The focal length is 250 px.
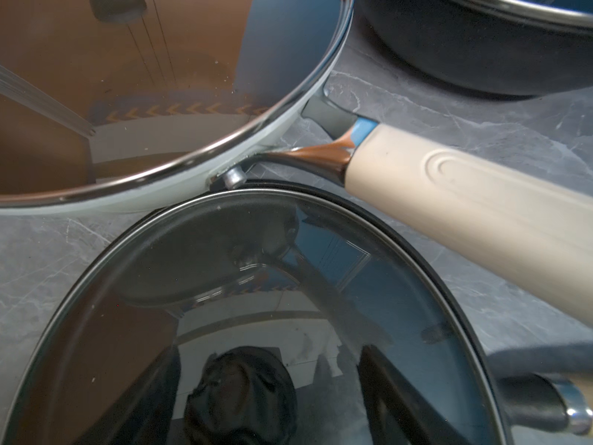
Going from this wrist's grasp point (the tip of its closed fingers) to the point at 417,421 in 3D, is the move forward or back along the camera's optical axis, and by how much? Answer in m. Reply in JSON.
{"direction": "back", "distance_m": 0.026}

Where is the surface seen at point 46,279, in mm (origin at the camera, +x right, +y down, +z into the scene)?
(-176, 37, 157)

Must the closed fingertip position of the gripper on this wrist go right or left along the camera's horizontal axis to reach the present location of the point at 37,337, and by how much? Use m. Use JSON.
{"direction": "left", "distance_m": 0.156}

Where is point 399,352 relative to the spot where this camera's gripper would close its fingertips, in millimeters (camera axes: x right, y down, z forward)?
(70, 23, 59)

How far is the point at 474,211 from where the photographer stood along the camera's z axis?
0.086 metres

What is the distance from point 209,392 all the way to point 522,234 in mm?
114

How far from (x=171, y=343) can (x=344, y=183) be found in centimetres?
13.2

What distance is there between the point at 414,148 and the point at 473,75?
17.1 cm

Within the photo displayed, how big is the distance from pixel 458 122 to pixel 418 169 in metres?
0.195

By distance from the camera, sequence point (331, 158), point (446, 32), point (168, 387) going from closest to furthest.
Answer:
point (168, 387)
point (331, 158)
point (446, 32)

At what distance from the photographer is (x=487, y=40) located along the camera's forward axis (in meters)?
0.175

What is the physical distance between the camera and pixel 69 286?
0.157 m

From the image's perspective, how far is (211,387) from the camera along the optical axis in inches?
3.58

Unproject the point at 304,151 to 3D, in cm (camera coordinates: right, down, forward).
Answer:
(0.3, -3.0, 11.4)

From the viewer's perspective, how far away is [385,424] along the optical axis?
83 mm

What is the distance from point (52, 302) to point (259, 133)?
0.582 ft

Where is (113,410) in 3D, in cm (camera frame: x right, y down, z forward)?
(-4.8, 4.6, 6.1)

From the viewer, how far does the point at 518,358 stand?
166 mm

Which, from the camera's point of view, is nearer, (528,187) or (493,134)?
(528,187)

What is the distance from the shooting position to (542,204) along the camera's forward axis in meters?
0.083

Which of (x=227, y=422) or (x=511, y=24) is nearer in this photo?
(x=227, y=422)

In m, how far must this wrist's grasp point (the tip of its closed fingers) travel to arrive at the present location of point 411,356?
0.099

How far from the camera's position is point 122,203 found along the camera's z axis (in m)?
0.098

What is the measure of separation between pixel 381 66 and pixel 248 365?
28.7cm

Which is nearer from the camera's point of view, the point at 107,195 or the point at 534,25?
the point at 107,195

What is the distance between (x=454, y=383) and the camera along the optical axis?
0.149 m

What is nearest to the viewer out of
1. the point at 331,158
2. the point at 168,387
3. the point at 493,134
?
the point at 168,387
